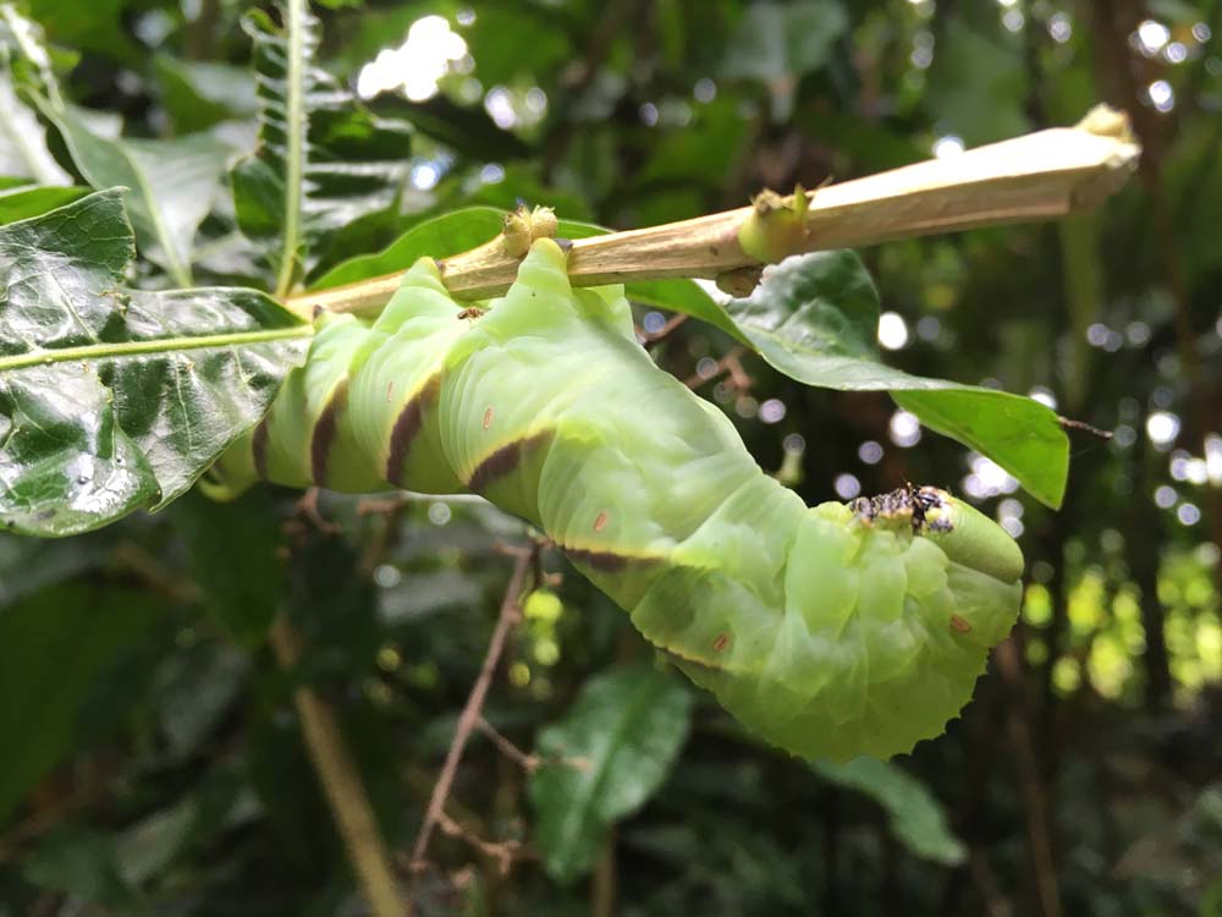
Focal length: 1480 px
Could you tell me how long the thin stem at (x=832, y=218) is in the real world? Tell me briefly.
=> 0.095m or so.
